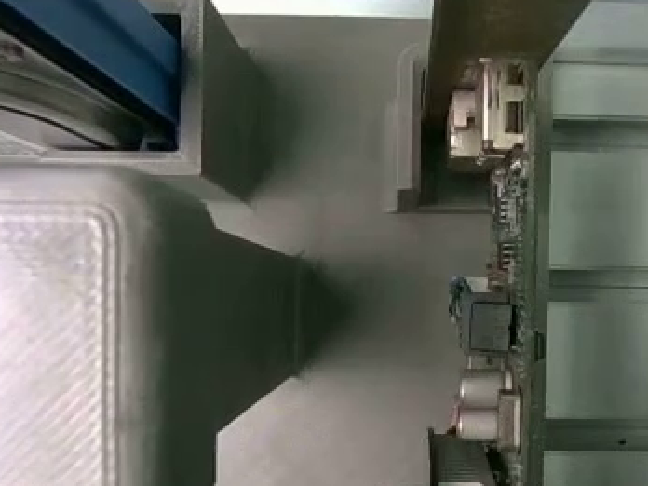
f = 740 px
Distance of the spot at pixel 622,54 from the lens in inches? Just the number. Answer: 7.4
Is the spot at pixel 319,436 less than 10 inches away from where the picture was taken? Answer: yes
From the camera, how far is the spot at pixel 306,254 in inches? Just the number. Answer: 7.4
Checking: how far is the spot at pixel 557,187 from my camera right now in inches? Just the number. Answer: 7.4
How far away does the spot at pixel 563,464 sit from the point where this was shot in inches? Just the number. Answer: 7.2
